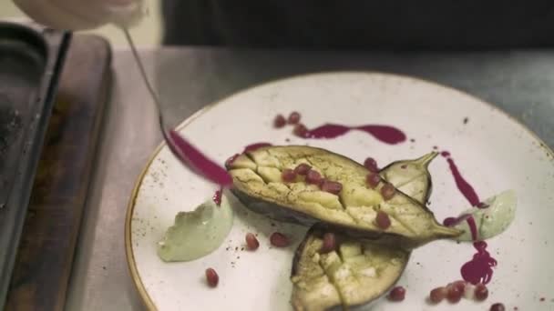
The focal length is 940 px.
(1) What distance is the metal spoon from the camera at? Measure in cm. Answer in a sentence.
Solution: The metal spoon sits about 65.6 cm away.
(2) Please tell me whether point column 253, row 207 or point column 343, row 45 is farther from the camera. Answer in a sentence.
Solution: Point column 343, row 45 lies farther out.
(3) As seen in the photo, which lies farther from the camera: point column 445, row 43 or the second roasted eggplant half seen at column 329, row 195? Answer in a sentence.
Solution: Point column 445, row 43 lies farther out.
(4) Range to point column 333, row 177? Measure in cm. Tell me briefly.
Solution: Maybe 61.3 cm.
(5) how far is the second roasted eggplant half seen at column 329, row 195 from the metal spoon seen at column 176, row 138 in real life
Measure in cm. Answer in a sentence.
Solution: That's roughly 12.4 cm.
(6) How far would I have to move to get from point column 333, row 177 to point column 445, row 43 in a straight line? Measure in cm. Answer in a sentence.
Solution: It's about 21.9 cm.
